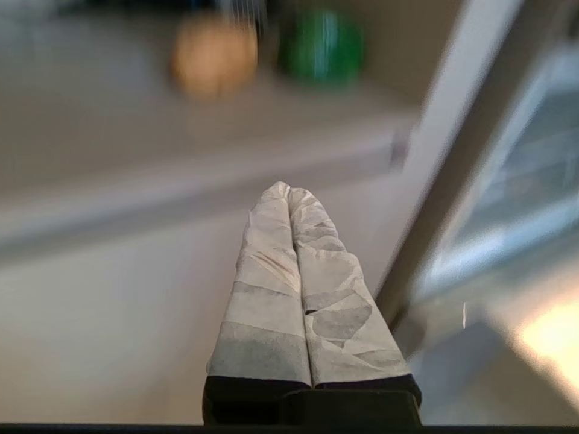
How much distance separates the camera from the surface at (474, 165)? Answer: Around 47.9 cm.
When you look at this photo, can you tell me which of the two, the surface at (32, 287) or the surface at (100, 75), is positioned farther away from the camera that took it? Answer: The surface at (100, 75).
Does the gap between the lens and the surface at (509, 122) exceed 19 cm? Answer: Yes.
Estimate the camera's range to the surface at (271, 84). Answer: Around 37.6 cm.
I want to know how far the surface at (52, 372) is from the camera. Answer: Around 32.1 cm.
